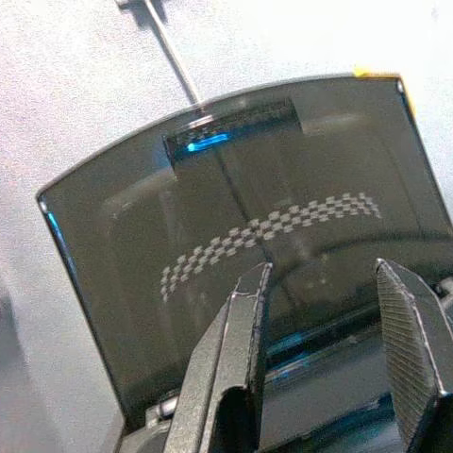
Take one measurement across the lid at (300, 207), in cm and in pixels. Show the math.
Actual span ~ 42.9 cm
Opposite edges: (81, 302), (424, 155)
Span in pixels = sqrt((424 - 81)**2 + (302 - 155)**2) = 373 px
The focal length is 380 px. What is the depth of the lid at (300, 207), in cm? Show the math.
Distance from the camera = focal length * actual span / span in pixels = 380 * 42.9 / 373 = 43.7 cm
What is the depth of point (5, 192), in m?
0.534
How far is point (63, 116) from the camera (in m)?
0.551
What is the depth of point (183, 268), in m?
0.406
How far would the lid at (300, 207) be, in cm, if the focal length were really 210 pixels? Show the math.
Distance from the camera = focal length * actual span / span in pixels = 210 * 42.9 / 373 = 24.2 cm
